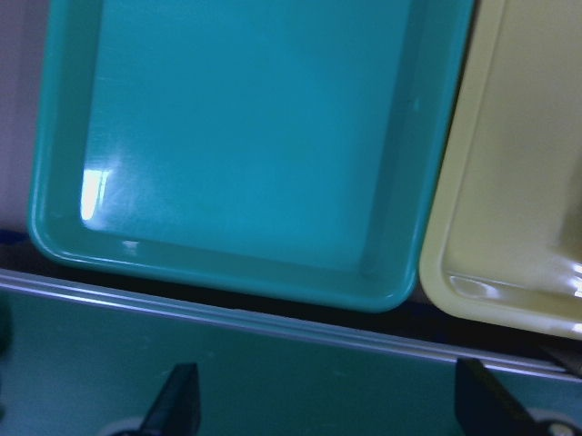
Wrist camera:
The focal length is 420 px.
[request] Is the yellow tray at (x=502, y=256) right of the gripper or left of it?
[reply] right
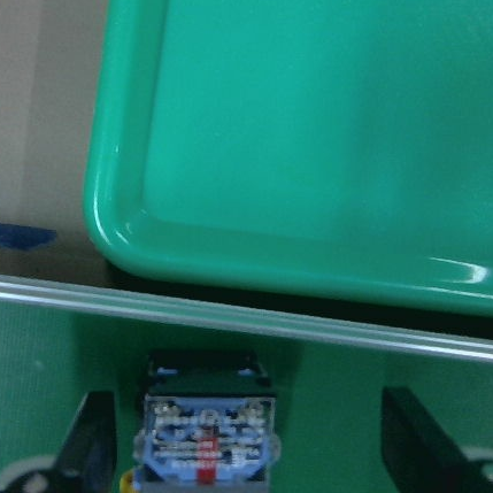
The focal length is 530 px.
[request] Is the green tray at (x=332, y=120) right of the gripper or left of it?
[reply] right
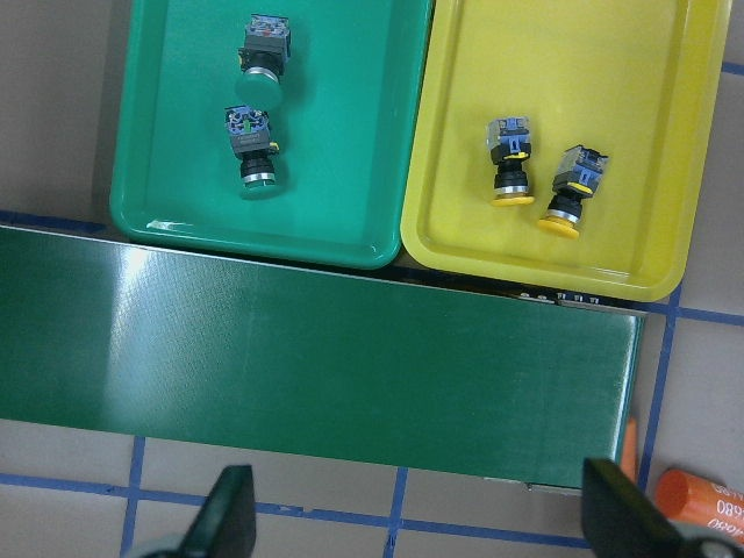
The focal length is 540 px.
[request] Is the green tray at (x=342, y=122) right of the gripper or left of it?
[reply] left
